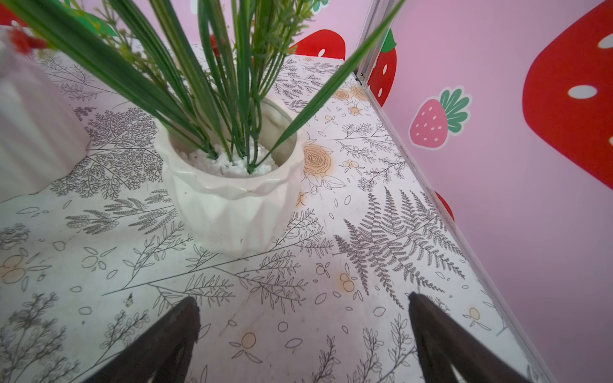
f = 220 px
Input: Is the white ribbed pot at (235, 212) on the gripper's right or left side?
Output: left
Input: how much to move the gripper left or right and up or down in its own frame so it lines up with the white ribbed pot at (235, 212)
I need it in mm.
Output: 38 millimetres to the left, 25 millimetres up
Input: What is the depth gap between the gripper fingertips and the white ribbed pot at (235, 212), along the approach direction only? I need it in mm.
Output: 36 millimetres
